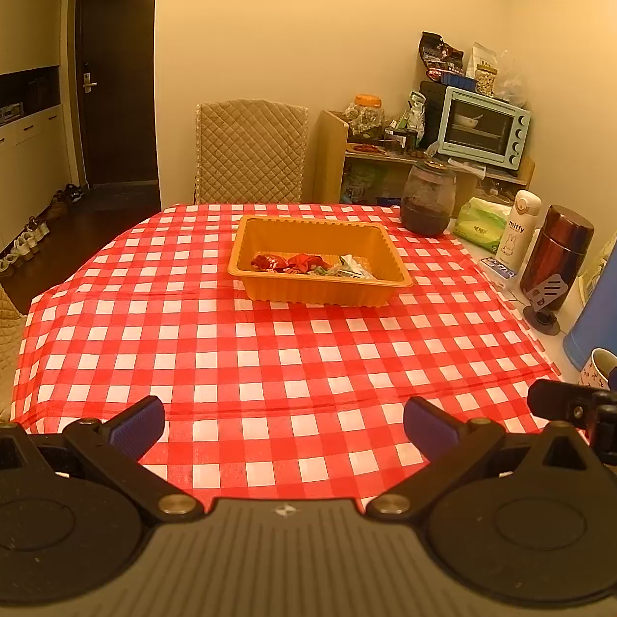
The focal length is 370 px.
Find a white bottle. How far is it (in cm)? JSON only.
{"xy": [521, 220], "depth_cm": 64.7}
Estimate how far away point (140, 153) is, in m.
2.89
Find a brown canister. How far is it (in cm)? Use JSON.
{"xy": [565, 235], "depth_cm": 54.0}
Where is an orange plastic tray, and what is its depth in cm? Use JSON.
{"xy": [276, 235], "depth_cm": 68.8}
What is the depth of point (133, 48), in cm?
229.8
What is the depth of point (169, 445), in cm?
36.7
